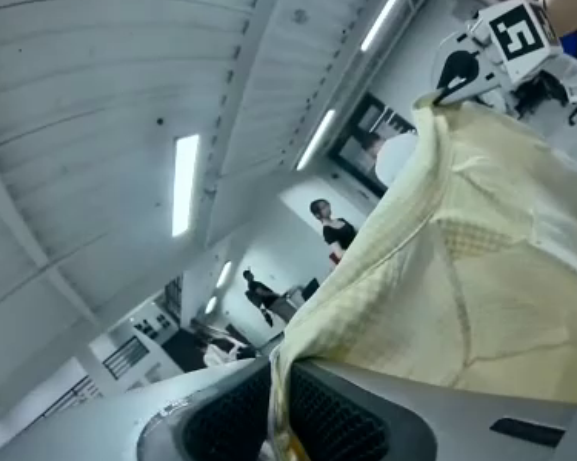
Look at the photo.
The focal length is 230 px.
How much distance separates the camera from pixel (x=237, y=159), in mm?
3066 mm
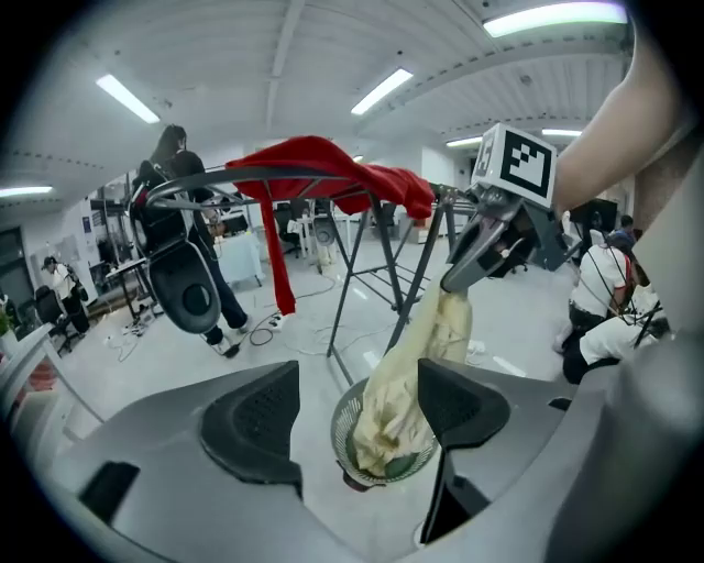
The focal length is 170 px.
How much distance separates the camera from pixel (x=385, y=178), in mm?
254 mm
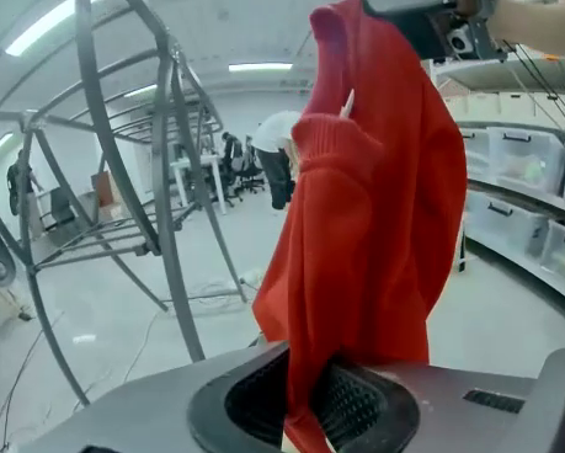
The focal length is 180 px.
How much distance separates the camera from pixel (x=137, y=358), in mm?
544 mm
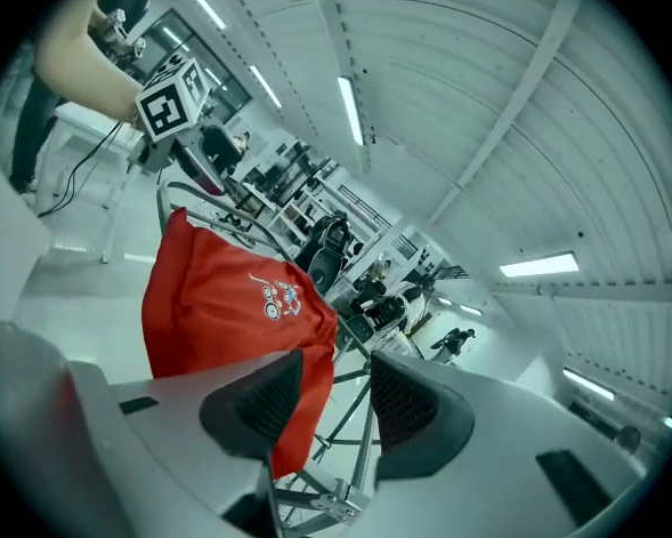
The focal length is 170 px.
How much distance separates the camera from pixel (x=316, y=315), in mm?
459 mm
